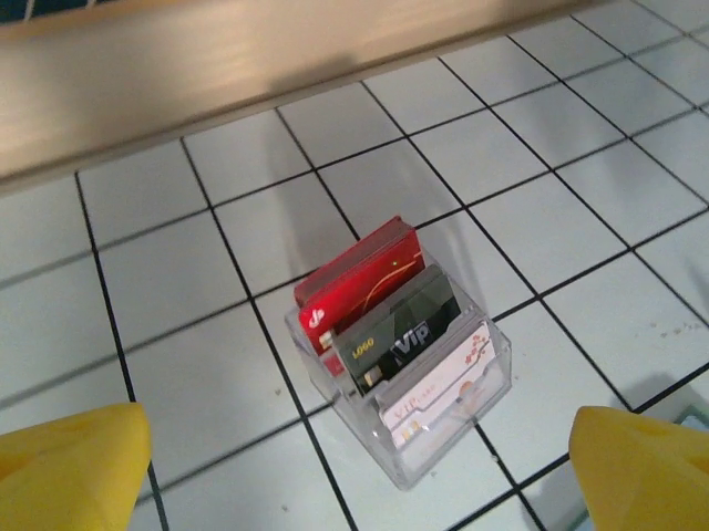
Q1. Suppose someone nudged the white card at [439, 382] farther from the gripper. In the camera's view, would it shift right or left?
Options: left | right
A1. right

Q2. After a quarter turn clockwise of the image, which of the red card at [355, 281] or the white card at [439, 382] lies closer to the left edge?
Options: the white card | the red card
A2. the white card

